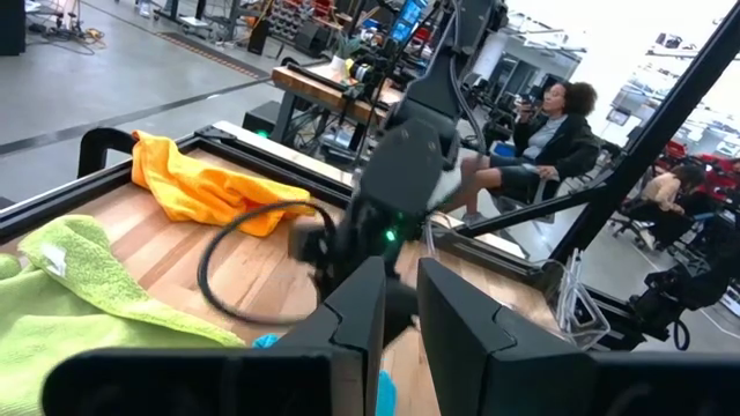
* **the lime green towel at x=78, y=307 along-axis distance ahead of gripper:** 17.4 centimetres.
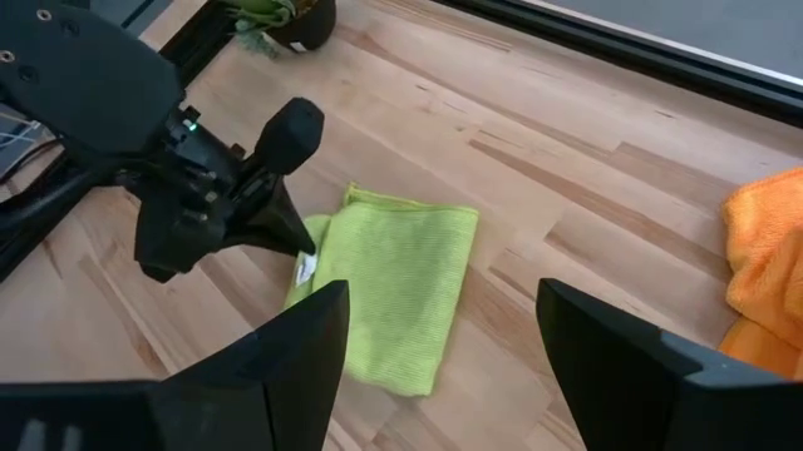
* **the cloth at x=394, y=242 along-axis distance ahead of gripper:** 25.1 centimetres.
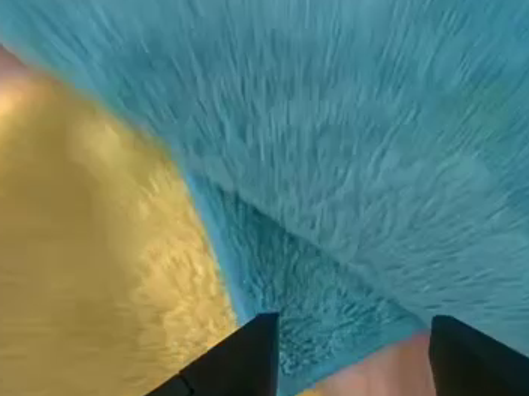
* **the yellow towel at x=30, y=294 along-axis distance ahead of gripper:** 2.4 centimetres.
